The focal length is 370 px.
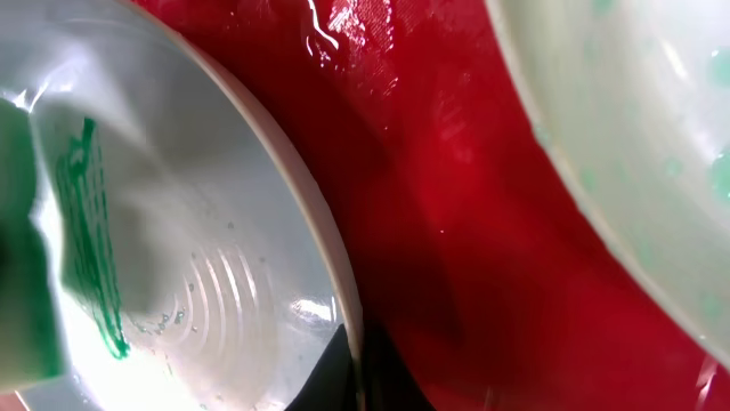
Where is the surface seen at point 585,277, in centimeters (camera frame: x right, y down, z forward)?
(4.2, 1.4, 6.8)

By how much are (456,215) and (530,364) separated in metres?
0.036

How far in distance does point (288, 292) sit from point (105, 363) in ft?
0.344

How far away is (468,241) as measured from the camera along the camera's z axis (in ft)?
0.254

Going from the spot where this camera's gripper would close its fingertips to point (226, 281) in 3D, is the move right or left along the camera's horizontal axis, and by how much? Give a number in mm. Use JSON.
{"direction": "left", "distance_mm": 40}

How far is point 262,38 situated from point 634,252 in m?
0.090

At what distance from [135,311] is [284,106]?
3.95 inches

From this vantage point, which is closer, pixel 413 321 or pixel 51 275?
pixel 413 321

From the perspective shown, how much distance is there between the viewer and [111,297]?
0.450 feet

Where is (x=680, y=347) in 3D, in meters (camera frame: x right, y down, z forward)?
(0.055, 0.025, 0.063)

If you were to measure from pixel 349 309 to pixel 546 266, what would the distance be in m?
0.043

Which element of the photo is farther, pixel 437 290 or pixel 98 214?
pixel 98 214

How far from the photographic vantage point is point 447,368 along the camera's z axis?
8.7 centimetres

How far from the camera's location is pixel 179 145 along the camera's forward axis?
0.342 feet

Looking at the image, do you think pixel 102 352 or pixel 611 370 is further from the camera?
pixel 102 352

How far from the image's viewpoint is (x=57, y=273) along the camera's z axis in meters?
0.145

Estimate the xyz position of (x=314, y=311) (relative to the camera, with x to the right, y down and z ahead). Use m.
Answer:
(-0.013, 0.028, 0.098)

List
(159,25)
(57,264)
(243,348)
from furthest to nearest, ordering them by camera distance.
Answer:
1. (57,264)
2. (243,348)
3. (159,25)

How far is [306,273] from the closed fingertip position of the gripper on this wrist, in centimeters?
2.2

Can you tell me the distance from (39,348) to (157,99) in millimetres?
120

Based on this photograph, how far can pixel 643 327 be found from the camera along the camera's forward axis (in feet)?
0.215

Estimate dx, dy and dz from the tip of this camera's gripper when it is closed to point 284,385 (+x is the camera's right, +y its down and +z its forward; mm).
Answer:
(-23, 20, 16)

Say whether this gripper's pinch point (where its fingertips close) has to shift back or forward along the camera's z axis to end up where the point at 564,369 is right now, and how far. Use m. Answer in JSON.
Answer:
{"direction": "back", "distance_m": 0.020}

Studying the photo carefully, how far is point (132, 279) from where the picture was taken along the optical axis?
0.428 ft

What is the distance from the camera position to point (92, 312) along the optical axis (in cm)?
14.3

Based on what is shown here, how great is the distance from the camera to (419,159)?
0.078 m

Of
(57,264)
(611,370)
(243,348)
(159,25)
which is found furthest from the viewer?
(57,264)
